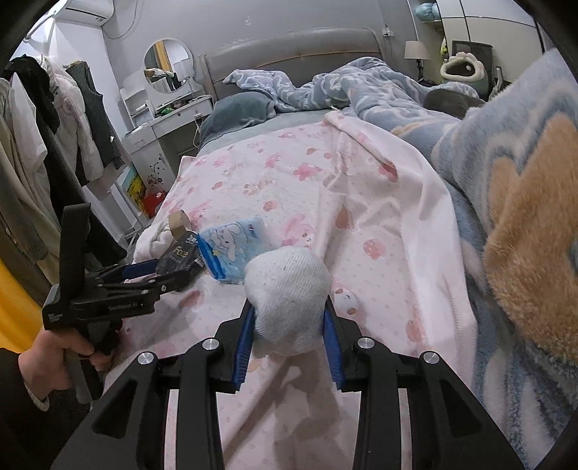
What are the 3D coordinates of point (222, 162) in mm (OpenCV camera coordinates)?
(-173, -189, 542)

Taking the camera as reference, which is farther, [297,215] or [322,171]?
[322,171]

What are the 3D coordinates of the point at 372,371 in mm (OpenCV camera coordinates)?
(27, 44, 59)

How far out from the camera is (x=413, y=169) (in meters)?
0.184

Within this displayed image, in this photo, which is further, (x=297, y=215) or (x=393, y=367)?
(x=297, y=215)

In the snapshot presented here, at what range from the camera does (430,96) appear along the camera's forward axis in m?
0.521

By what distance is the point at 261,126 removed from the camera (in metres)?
0.819

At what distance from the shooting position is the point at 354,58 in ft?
4.388

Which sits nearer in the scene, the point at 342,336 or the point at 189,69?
the point at 342,336

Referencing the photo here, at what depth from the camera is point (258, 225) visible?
0.605 feet

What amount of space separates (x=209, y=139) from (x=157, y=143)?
814mm

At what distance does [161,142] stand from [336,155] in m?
1.624

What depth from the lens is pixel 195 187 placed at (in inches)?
18.24

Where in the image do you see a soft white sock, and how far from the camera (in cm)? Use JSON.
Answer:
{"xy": [286, 300], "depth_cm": 9.5}

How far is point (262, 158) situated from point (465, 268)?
448mm

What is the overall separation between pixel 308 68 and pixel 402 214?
67.63 inches

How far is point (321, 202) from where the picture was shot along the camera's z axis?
0.248m

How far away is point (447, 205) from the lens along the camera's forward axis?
0.152m
